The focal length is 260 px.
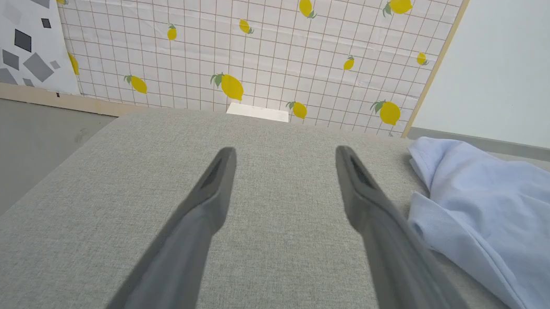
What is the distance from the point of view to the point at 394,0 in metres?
0.686

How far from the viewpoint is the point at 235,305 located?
7.17 inches

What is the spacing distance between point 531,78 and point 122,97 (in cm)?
155.0

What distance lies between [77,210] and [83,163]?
7.1 cm

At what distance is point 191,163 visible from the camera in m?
0.295

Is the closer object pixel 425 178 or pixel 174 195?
pixel 174 195

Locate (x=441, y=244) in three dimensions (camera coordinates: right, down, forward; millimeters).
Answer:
(151, 82, 236)

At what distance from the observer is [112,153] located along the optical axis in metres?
0.299

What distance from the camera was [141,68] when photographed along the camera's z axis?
0.824 m

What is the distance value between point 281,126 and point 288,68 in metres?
0.477

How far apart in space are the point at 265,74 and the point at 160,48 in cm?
34.0

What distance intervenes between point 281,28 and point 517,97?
1.016 m

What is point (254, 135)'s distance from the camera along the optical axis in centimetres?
36.2

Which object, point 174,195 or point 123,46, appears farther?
point 123,46

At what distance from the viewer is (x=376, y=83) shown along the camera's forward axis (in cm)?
82.5

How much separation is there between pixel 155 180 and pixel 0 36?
3.295 feet

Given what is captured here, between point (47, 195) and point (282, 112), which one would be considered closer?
point (47, 195)

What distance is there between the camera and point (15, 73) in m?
0.838

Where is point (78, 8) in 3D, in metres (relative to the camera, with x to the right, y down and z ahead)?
(-0.589, -0.436, 0.719)

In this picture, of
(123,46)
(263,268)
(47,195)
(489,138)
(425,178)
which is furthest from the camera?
(489,138)

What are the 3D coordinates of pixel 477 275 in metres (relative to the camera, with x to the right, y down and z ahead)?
(0.172, 0.104, 0.220)

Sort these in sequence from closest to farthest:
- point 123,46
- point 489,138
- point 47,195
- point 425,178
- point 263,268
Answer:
point 263,268
point 47,195
point 425,178
point 123,46
point 489,138

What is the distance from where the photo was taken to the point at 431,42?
745mm
